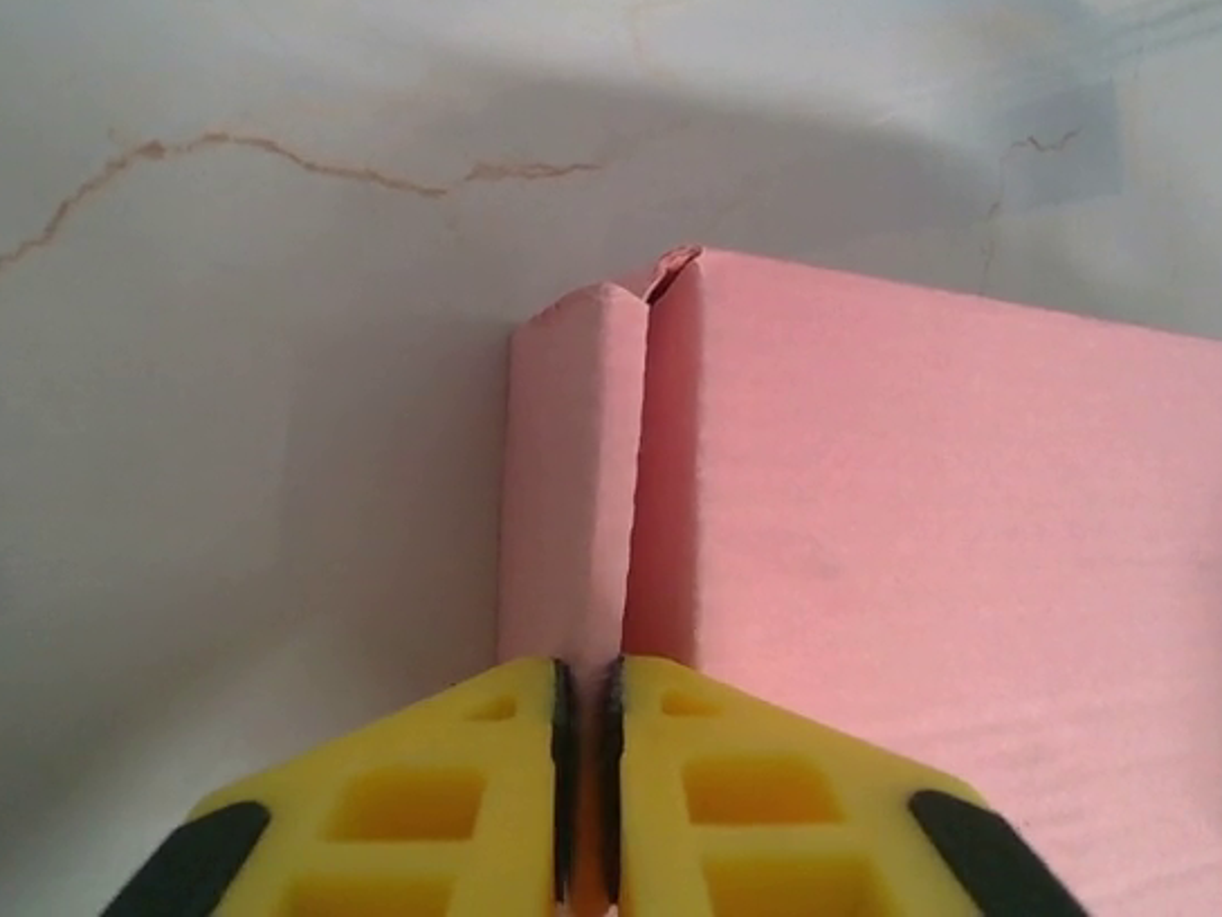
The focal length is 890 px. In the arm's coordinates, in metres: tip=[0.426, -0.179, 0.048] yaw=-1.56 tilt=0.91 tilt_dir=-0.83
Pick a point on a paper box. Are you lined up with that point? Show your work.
Paper box: at (980, 533)
Where the gripper would land, going straight down: (425, 663)
Error right in the image ≈ 0.060 m
Error up in the image ≈ 0.015 m
Image right, in the arm's axes = (cos(yaw), sin(yaw)) = (cos(-1.56), sin(-1.56)) = (0.011, -1.000)
Image up, in the arm's axes = (-sin(yaw), cos(yaw)) = (1.000, 0.011)
Move = error right · image right + error up · image up = 0.060 · (0.011, -1.000) + 0.015 · (1.000, 0.011) = (0.016, -0.060) m
New position = tip + move = (0.426, -0.179) + (0.016, -0.060) = (0.442, -0.239) m
Distance to move = √(0.016² + (-0.060)²) = 0.062 m
Lined up (within 0.02 m)? 0.062 ≥ 0.02, so no
